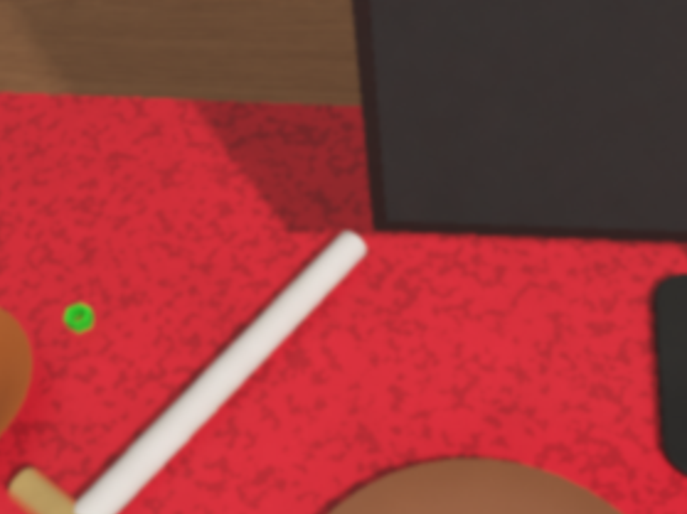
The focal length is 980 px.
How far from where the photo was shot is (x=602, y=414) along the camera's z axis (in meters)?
0.675

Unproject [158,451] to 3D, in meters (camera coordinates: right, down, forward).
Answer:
(-0.126, 0.133, 0.661)

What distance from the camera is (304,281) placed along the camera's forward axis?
2.431 feet

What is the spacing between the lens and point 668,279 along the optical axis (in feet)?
2.402

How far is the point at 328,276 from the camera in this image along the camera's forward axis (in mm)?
748

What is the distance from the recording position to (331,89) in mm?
1840

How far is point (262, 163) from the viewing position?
0.864 m

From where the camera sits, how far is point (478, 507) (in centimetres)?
62.6

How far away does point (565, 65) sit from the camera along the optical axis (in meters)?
0.497

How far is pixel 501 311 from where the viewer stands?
0.739 m

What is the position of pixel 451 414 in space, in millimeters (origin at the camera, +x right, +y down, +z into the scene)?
(76, 111, 685)
